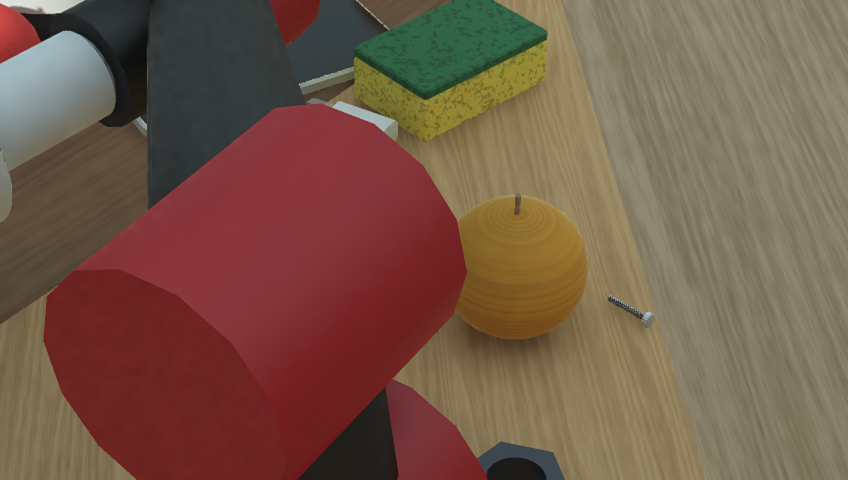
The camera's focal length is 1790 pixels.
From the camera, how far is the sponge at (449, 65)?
94.3cm from the camera.
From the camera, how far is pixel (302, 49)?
100.0cm from the camera.
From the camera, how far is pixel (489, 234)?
79.1cm from the camera.
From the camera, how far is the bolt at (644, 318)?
82.7cm from the camera.
